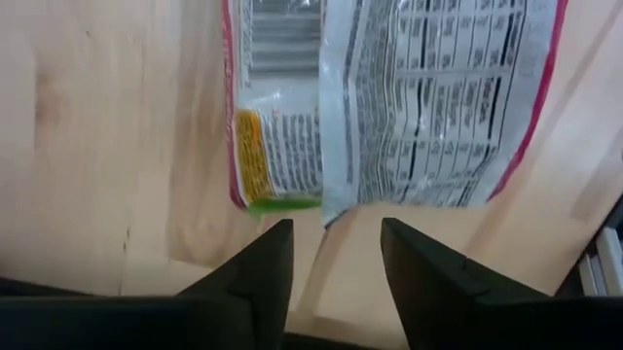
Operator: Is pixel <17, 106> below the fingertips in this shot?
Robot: No.
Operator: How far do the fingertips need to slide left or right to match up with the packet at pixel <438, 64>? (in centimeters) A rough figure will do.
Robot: 3 centimeters right.
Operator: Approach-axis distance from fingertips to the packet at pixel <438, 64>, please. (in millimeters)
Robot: 7 millimeters.
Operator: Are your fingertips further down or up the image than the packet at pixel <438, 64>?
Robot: Down.
